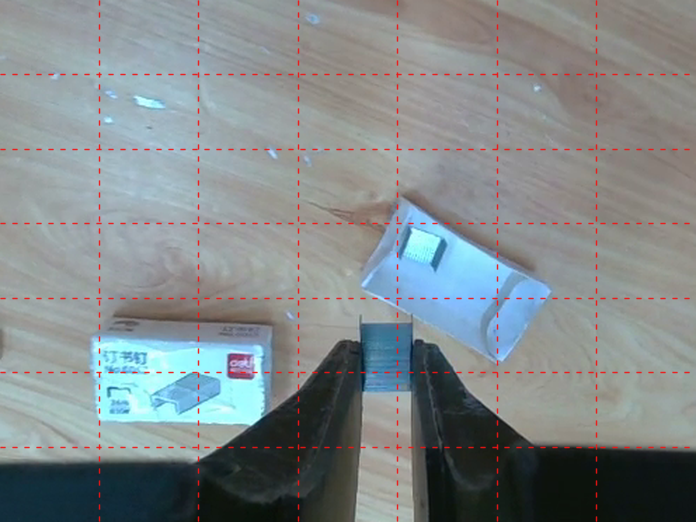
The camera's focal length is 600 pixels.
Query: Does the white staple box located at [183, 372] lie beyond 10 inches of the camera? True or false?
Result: false
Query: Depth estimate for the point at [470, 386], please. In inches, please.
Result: 8.4 inches
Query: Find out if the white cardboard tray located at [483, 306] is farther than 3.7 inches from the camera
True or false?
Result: true
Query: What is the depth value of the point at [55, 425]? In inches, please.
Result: 8.6 inches
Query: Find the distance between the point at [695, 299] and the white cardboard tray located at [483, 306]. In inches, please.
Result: 3.2 inches
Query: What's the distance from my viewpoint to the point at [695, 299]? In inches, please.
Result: 8.0 inches
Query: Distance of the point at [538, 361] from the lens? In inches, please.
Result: 8.3 inches
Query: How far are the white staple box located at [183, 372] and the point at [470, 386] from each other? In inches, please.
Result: 3.9 inches
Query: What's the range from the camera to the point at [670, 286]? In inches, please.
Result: 7.9 inches
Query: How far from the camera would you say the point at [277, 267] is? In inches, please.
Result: 7.8 inches
